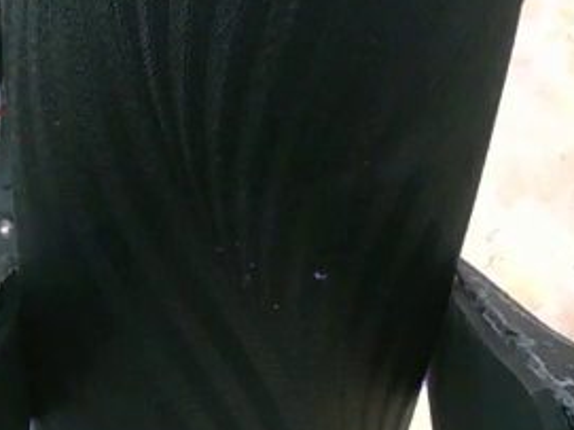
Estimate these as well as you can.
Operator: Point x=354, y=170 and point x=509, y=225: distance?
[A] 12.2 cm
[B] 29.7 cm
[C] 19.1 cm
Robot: B
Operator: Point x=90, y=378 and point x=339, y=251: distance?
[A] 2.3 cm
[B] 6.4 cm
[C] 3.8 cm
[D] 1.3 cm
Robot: C
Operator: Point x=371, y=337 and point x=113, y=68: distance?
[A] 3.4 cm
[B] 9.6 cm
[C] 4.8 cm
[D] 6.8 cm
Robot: C
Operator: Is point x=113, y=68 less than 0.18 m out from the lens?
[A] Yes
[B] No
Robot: A
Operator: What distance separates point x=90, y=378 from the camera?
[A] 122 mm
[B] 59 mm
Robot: A
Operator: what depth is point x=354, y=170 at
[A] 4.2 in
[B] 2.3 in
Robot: A
